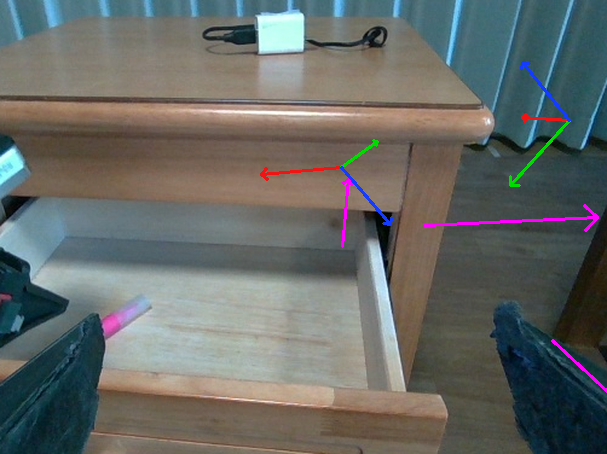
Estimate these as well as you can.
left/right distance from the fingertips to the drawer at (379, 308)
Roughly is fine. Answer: 83 mm to the right.
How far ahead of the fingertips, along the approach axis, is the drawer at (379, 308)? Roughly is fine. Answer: About 197 mm.
